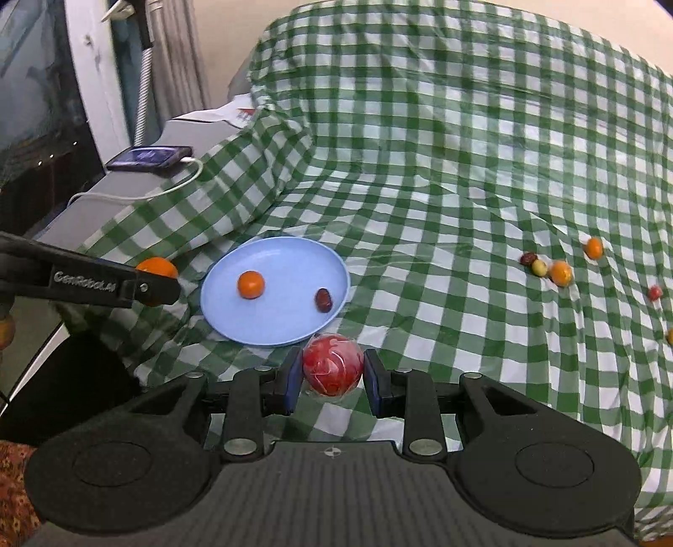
If a flashlight at the small brownish-yellow round fruit near (538, 266) were aimed straight at the orange near (251, 282), which way across the photo would its beam point, left or right?
Answer:
left
Two claims: the wrinkled brown date near (323, 301) is to the left of the small brownish-yellow round fruit near (538, 266), or the wrinkled brown date near (323, 301) is to the right of the small brownish-yellow round fruit near (538, 266), from the camera's view. Which direction appears in the true claim: right or left?
Answer:
left
If the blue plate near (295, 266) were tagged 'large' and the orange near (251, 282) tagged 'small', would the tags be wrong?
Answer:
no
